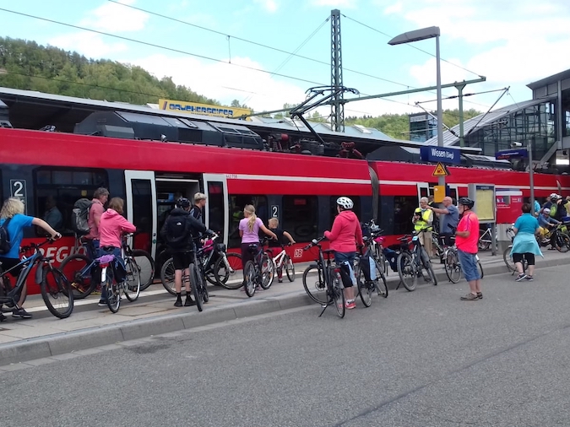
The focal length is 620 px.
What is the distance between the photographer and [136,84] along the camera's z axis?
167ft

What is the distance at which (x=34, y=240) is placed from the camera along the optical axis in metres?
9.69

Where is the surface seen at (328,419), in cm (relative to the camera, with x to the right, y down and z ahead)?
(31, 149, 446)

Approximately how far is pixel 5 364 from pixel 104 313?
2.42m

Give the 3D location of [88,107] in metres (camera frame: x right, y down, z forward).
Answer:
(-4.12, -2.22, 12.83)

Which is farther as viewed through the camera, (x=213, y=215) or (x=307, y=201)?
(x=307, y=201)

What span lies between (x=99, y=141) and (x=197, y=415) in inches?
283

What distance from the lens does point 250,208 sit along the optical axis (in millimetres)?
11318

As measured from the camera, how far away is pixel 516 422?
170 inches

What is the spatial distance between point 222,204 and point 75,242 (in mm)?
3669

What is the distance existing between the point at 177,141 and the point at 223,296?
416 cm

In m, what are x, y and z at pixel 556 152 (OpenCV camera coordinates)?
(17.14, -3.86, 39.20)

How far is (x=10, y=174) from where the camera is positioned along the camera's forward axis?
30.9 ft

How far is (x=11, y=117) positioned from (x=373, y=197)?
986 cm

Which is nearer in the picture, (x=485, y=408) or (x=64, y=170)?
(x=485, y=408)

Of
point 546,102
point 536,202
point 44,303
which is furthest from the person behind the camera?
point 546,102

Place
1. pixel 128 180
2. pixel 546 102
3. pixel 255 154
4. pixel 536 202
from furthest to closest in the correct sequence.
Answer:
1. pixel 546 102
2. pixel 536 202
3. pixel 255 154
4. pixel 128 180

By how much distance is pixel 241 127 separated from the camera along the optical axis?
15.2m

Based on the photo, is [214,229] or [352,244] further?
[214,229]

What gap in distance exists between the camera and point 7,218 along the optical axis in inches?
320

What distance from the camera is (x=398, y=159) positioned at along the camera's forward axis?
2131 cm

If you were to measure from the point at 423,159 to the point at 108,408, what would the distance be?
1396 cm

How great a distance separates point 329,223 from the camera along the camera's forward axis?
16.2 m
